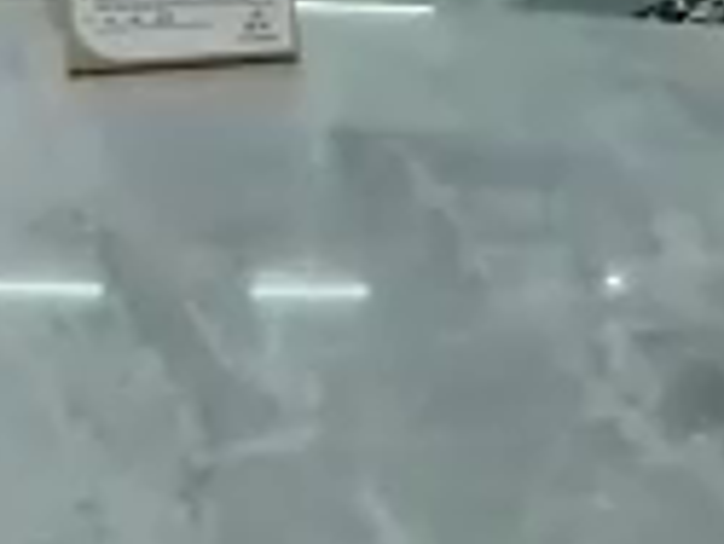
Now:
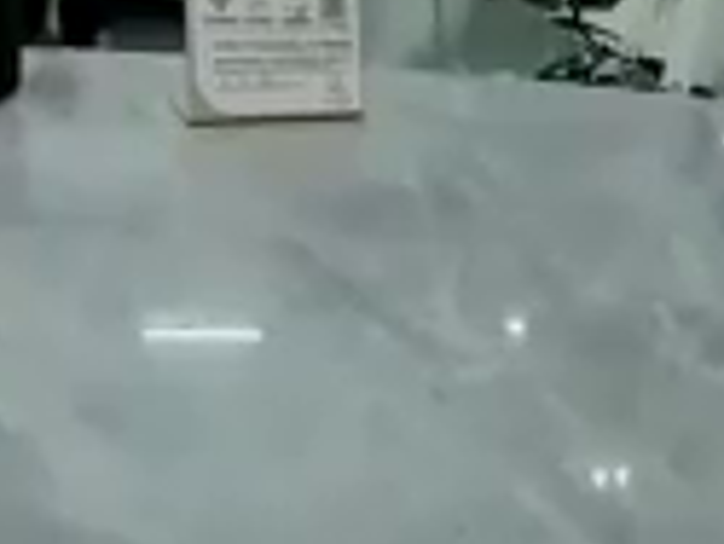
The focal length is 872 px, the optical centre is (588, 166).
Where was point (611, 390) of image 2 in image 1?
[490, 476]
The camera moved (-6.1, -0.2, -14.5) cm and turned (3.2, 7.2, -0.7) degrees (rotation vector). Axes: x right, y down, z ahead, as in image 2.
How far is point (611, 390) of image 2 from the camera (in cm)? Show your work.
In image 1: (490, 476)
Lens distortion: too large to triangulate
Depth ≈ 34.7 cm
